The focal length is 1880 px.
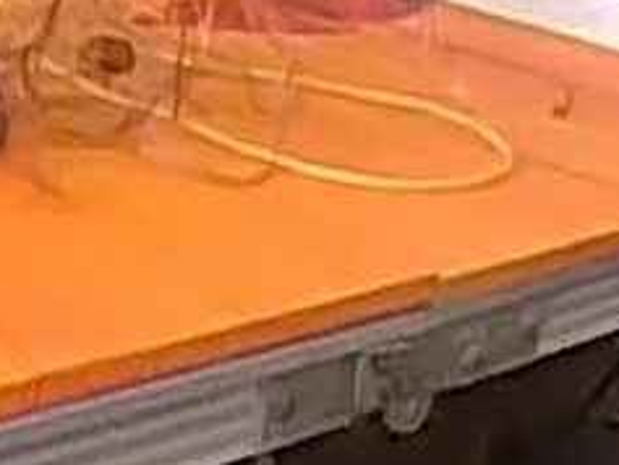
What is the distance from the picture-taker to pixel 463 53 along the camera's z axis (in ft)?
2.634

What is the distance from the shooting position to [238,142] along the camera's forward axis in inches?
25.39

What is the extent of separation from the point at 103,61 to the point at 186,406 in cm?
24.8

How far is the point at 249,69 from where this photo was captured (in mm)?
710

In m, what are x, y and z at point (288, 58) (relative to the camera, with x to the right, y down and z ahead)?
(-0.008, -0.067, 0.733)

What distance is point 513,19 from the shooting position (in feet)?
2.757

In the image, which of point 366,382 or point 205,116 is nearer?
point 366,382

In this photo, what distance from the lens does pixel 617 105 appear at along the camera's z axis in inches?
28.50

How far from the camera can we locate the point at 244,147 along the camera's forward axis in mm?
637

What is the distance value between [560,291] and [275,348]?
11.9 cm

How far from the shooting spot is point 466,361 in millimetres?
566

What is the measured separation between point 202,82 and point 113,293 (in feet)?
0.622

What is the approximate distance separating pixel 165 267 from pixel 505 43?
1.026 feet

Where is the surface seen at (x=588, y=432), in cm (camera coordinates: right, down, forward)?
(19.5, 14.1, 135.2)

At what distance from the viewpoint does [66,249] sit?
0.527m

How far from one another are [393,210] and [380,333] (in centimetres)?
8.2

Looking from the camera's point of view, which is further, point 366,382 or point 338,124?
point 338,124

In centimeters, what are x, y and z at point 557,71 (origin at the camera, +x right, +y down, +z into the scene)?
(10.0, -6.5, 78.3)

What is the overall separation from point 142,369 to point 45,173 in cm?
15.6

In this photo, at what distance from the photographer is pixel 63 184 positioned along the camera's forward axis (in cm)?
57.4
